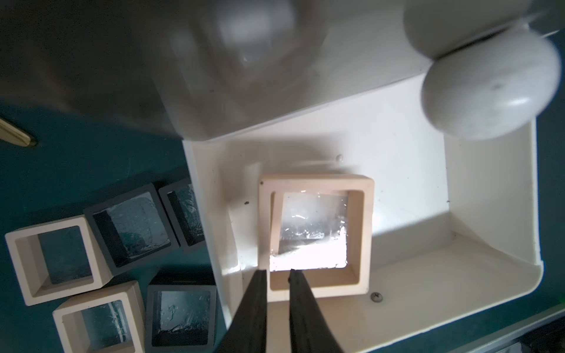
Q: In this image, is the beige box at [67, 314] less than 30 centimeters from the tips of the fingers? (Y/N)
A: Y.
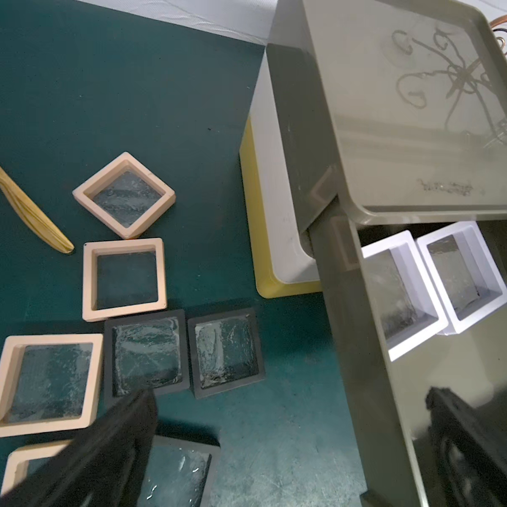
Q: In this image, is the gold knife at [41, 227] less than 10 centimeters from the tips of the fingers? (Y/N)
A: N.
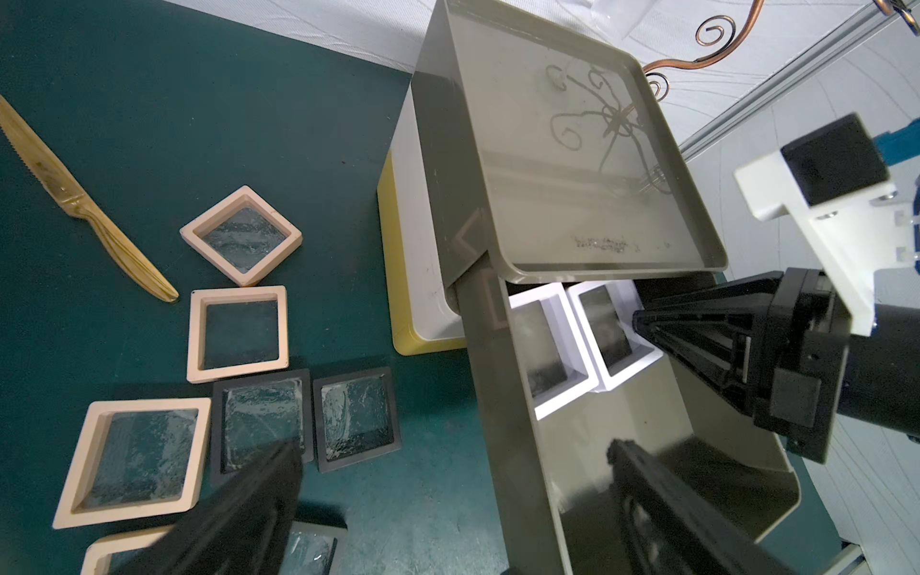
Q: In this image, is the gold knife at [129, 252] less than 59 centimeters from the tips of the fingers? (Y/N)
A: Y.
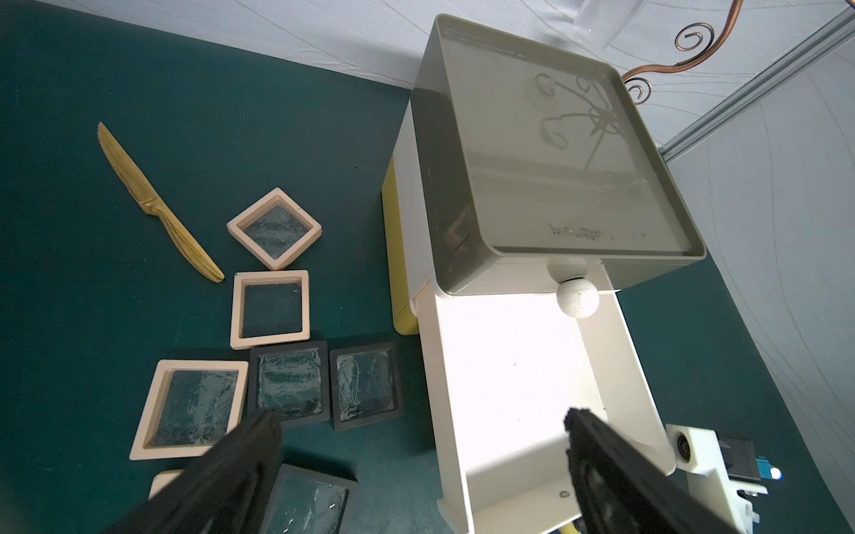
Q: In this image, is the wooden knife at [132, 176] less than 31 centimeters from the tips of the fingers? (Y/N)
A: N.
